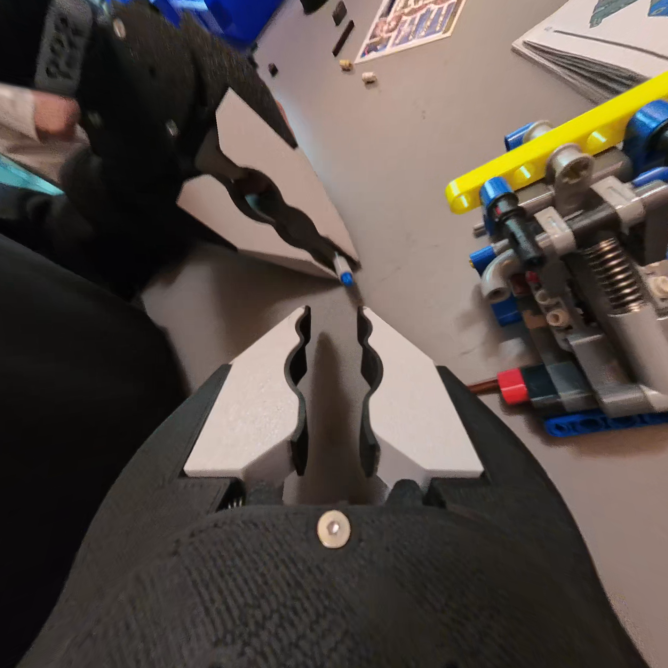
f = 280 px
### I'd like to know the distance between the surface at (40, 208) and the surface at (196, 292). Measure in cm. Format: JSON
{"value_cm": 13.9}

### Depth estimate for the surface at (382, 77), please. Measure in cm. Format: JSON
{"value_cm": 20.8}

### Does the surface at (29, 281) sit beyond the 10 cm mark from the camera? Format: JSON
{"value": true}

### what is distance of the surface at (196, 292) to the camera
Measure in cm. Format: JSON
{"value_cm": 25.4}

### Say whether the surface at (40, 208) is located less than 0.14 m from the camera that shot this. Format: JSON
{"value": false}

